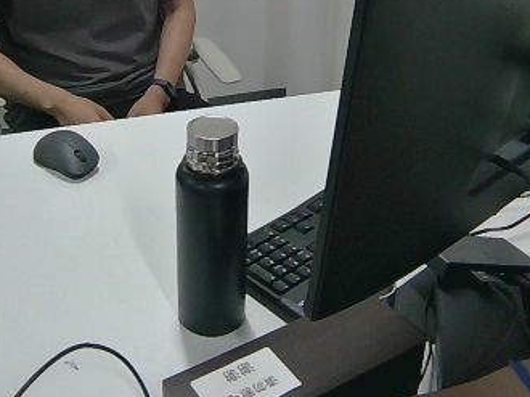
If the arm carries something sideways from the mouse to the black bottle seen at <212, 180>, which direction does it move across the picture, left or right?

right

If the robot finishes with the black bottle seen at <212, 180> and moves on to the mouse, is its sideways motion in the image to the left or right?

left

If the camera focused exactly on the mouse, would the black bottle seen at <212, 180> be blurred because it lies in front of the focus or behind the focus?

in front of the focus

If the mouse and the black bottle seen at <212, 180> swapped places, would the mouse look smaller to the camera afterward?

no

